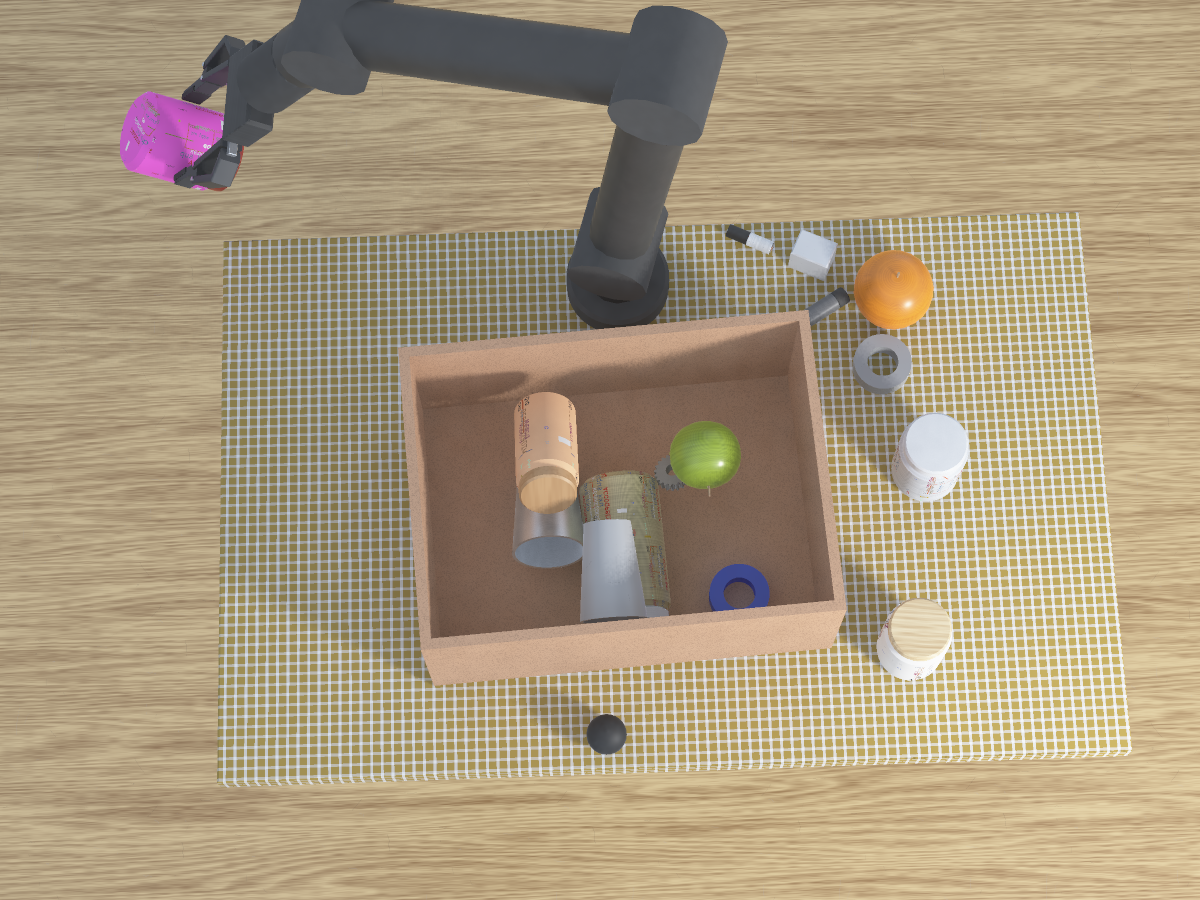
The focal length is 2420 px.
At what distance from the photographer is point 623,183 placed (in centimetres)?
219.8

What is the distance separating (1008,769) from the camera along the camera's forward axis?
3269mm

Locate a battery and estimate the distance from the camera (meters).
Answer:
(749, 239), 2.541 meters

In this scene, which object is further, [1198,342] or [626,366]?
[1198,342]

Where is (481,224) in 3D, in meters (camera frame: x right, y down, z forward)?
(-0.172, -0.327, 3.504)

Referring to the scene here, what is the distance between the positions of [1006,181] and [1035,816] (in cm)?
92.2

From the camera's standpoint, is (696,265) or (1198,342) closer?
(696,265)

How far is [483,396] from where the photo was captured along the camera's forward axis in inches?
97.60

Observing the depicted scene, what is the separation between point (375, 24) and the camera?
215.4cm

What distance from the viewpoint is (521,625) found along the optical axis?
2434 millimetres

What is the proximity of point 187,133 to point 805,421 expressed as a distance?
685 millimetres

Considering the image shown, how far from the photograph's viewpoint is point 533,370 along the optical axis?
7.925 feet

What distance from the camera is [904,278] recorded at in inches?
96.93

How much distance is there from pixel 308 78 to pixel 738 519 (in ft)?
2.064

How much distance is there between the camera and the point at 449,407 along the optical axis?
2.501 m

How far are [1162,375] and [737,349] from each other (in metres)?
1.212

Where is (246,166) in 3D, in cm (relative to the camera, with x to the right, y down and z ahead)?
(-51.6, -41.4, 353.2)

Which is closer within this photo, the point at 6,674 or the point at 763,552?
the point at 763,552
